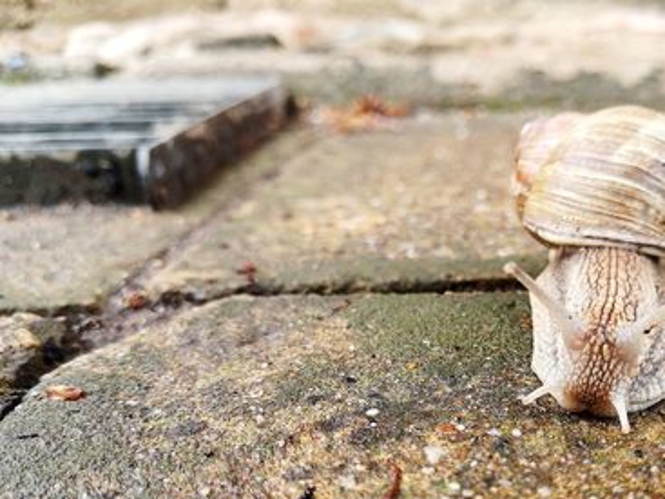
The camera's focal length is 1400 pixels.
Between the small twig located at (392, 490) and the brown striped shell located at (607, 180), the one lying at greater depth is the brown striped shell.
